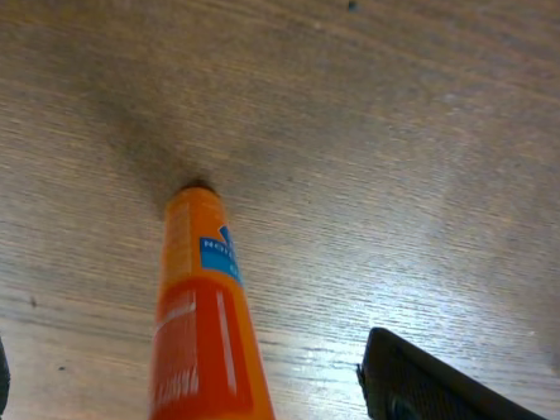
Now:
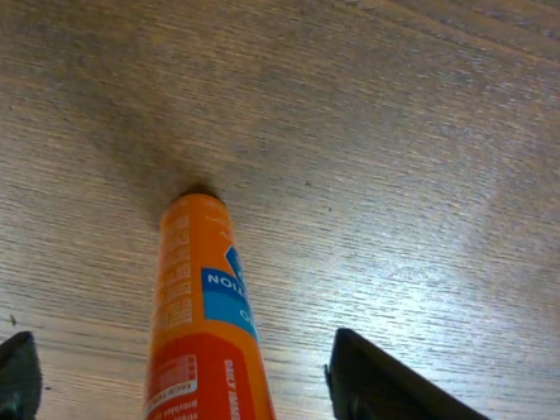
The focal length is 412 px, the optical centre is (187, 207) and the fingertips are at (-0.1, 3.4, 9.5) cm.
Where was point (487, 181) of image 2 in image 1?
[441, 178]
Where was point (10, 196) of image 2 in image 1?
[37, 189]
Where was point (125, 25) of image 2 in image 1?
[138, 48]
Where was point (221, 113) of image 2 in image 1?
[216, 119]
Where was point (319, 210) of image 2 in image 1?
[300, 202]
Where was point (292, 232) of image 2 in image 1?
[278, 222]
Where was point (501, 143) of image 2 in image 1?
[450, 145]
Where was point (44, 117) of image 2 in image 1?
[69, 121]
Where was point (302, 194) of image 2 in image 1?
[285, 188]
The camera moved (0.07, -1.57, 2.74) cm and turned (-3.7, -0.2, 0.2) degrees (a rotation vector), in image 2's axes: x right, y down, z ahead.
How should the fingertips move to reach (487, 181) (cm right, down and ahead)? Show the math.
In image 1: (441, 178)
Lens distortion: small
With the camera's turn undone = (441, 178) rotated by (3.7, 0.2, -0.2) degrees = (445, 150)
Parallax in x = 445 − 487 = -42 px
Pixels from centre = 445 − 187 = 258 px
Depth = (focal length × move right − pixels from centre × move ahead) ÷ parallax = (412 × 0.07 − 258 × 2.74) ÷ (-42) = (28.84 − 706.92) ÷ (-42) = -678.08 ÷ (-42) = 16.1 cm
Right of the camera ≈ 11.9 cm
Down from the camera ≈ -1.0 cm
Offset = (right, down, depth) − fingertips = (11.9, -1.0, 16.1) − (-0.1, 3.4, 9.5) = (12.0, -4.4, 6.6) cm
Between the fingers? no
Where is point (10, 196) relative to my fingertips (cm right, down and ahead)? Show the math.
In image 1: (37, 189)
Lens distortion: small
With the camera's turn undone = (37, 189) rotated by (3.7, 0.2, -0.2) degrees = (38, 163)
Parallax in y = 163 − 196 = -33 px
Pixels from centre = 163 − 207 = -44 px
Depth = (focal length × move down − pixels from centre × move ahead) ÷ parallax = (412 × (-1.57) − (-44) × 2.74) ÷ (-33) = (-646.84 − (-120.56)) ÷ (-33) = -526.28 ÷ (-33) = 15.9 cm
Right of the camera = (x − centre x) × depth ÷ focal length = (10 − 187) × 15.9 ÷ 412 = -6.8 cm
Down from the camera = (y − centre y) × depth ÷ focal length = (196 − 207) × 15.9 ÷ 412 = -0.4 cm
Offset = (right, down, depth) − fingertips = (-6.8, -0.4, 15.9) − (-0.1, 3.4, 9.5) = (-6.7, -3.8, 6.4) cm
Between the fingers? no
